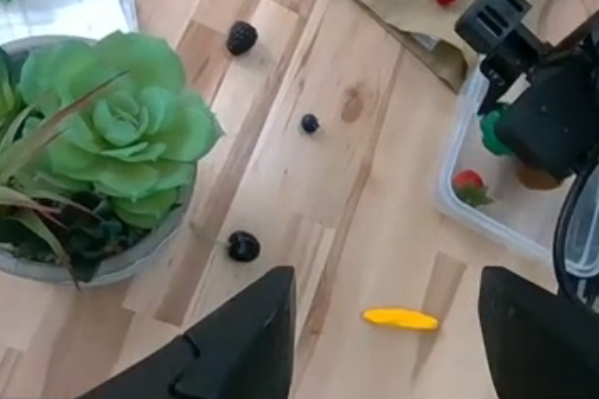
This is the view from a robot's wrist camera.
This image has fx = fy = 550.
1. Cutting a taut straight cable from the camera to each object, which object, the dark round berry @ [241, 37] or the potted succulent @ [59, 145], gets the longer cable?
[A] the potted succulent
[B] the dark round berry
B
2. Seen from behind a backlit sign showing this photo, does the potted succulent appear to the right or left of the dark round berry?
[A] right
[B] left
A
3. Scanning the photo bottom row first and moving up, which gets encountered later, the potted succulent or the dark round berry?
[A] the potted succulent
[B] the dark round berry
B
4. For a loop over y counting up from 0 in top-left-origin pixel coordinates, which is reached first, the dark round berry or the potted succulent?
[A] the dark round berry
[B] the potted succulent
A
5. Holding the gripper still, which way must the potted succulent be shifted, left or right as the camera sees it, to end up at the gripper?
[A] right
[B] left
A
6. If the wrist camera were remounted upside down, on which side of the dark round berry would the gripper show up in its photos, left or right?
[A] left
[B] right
A
